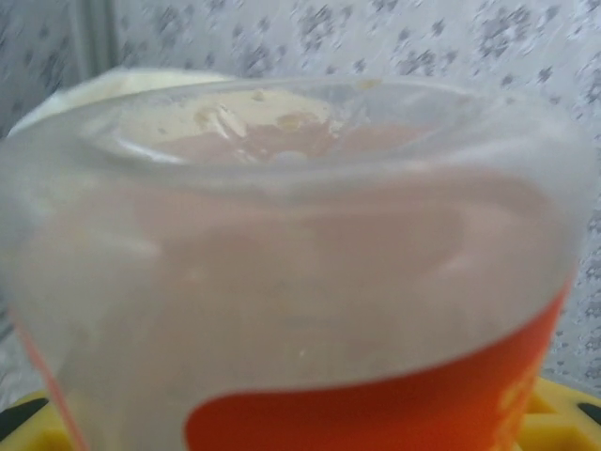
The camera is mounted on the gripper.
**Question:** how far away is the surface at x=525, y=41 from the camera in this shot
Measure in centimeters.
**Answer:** 35.0 centimetres

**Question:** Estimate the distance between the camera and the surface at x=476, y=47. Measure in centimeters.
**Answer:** 36.4 centimetres

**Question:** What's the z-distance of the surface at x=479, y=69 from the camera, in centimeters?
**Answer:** 37.7 centimetres

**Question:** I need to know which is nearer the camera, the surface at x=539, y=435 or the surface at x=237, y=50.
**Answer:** the surface at x=539, y=435

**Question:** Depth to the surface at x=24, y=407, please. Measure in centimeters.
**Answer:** 7.3 centimetres

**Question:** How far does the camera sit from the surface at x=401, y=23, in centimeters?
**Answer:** 36.9 centimetres

